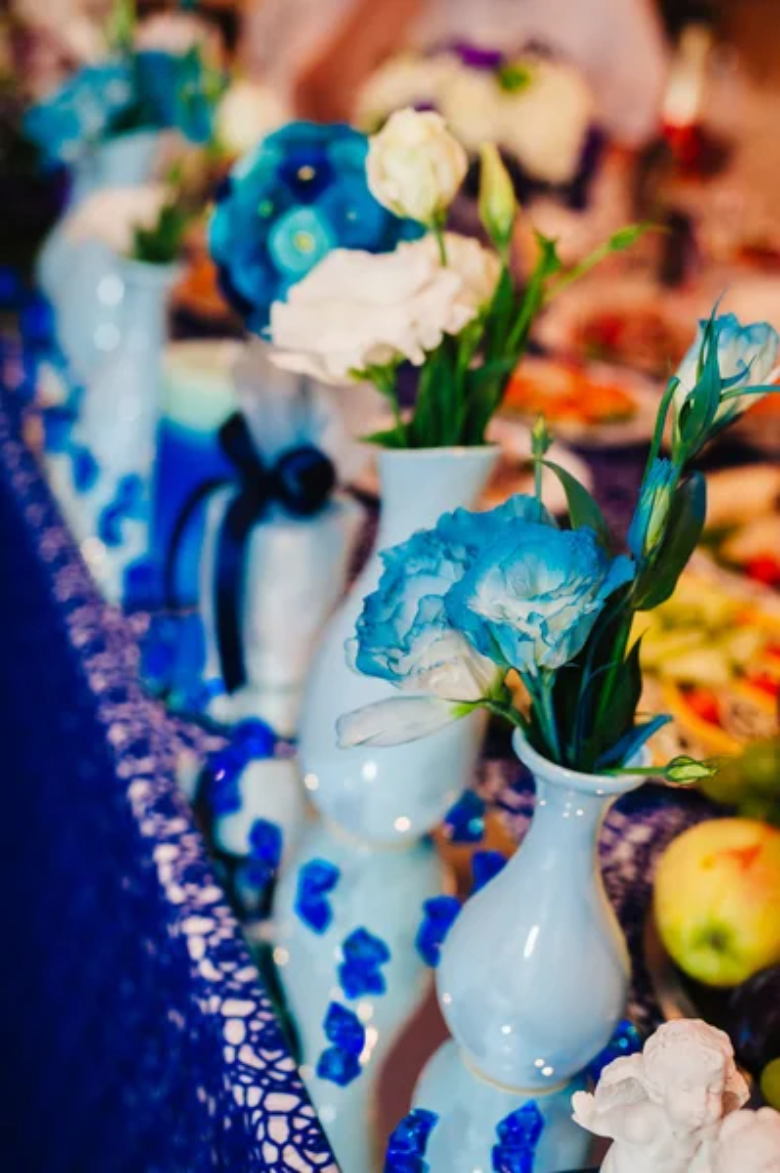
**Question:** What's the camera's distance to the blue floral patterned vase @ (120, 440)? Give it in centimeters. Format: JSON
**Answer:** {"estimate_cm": 114.3}

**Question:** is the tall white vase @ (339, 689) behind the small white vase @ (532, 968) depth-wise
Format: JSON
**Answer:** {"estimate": true}

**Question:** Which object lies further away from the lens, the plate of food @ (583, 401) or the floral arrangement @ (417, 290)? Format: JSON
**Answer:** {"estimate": "plate of food"}

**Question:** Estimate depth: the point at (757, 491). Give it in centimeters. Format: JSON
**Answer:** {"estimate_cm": 132.7}

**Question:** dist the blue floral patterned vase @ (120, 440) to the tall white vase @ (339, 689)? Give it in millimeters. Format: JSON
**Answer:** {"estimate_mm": 394}

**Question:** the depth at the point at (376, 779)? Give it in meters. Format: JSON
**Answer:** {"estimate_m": 0.797}

